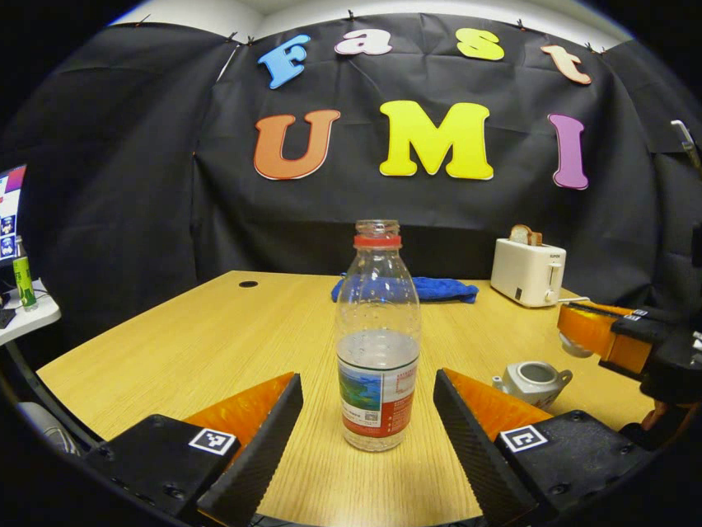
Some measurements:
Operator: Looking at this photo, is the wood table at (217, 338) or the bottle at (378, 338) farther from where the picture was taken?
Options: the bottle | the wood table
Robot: the wood table
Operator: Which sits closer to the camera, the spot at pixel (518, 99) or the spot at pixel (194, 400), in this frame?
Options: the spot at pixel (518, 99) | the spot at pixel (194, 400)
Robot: the spot at pixel (194, 400)
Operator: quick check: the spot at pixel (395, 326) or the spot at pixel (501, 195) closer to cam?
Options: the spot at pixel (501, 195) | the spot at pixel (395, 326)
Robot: the spot at pixel (395, 326)
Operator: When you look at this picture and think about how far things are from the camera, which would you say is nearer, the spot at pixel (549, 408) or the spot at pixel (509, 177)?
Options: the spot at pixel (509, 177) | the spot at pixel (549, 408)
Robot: the spot at pixel (549, 408)
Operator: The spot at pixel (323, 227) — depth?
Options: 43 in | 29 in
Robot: 29 in
